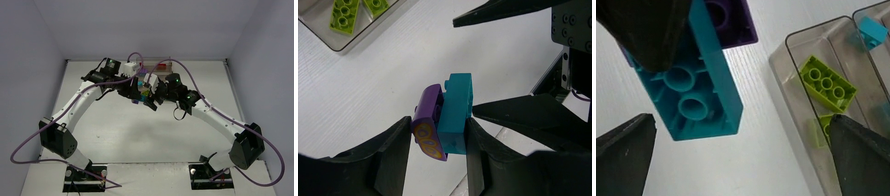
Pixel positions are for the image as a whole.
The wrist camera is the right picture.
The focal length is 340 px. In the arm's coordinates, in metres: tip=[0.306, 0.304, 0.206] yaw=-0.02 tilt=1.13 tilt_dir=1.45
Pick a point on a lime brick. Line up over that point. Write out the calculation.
Lime brick: at (827, 82)
Where the gripper would land: (740, 121)
Offset right in the image ≈ 0.129 m
Offset up in the image ≈ 0.066 m
Image right, in the arm's axes = (cos(yaw), sin(yaw)) = (cos(-0.02), sin(-0.02)) = (1.000, -0.020)
Image up, in the arm's axes = (-sin(yaw), cos(yaw)) = (0.020, 1.000)
Move = offset right × image right + offset up × image up = 0.129 × (1.000, -0.020) + 0.066 × (0.020, 1.000) = (0.130, 0.063) m
New position = tip + move = (0.306, 0.304) + (0.130, 0.063) = (0.436, 0.367) m
Distance to move = √(0.130² + 0.063²) = 0.144 m
Lined up before moving (within 0.02 m)? 0.144 ≥ 0.02, so no
